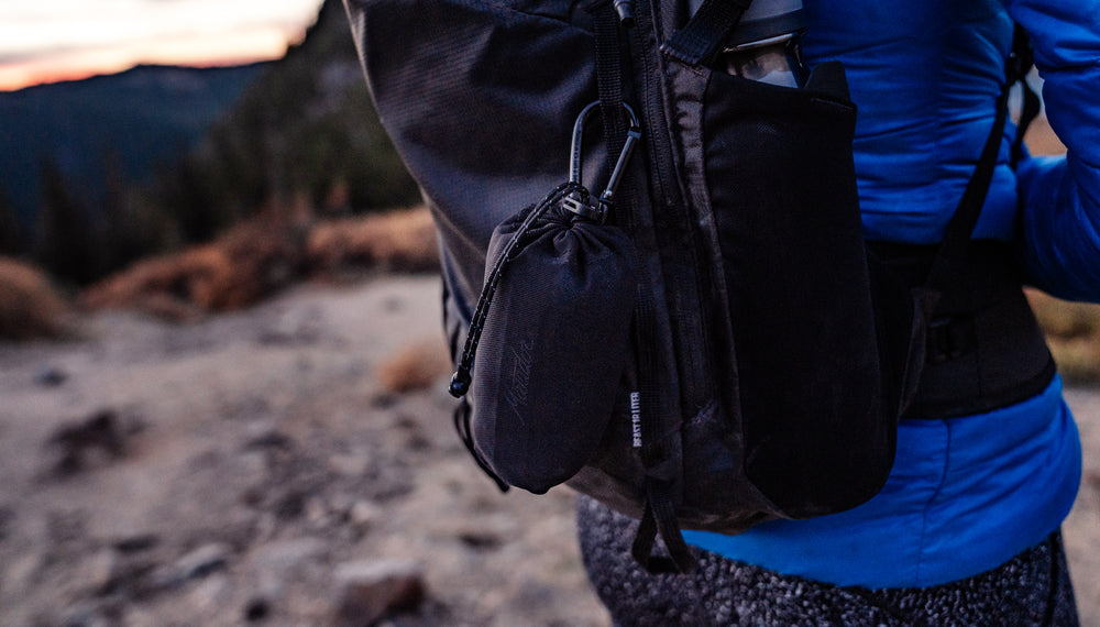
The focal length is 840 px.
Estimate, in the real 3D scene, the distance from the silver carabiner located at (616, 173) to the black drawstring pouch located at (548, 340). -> Roughly 10.6 centimetres in a straight line.
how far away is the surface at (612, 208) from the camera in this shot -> I'd estimate 49.7 centimetres.
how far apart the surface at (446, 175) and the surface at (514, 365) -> Looks like 15.0 centimetres.
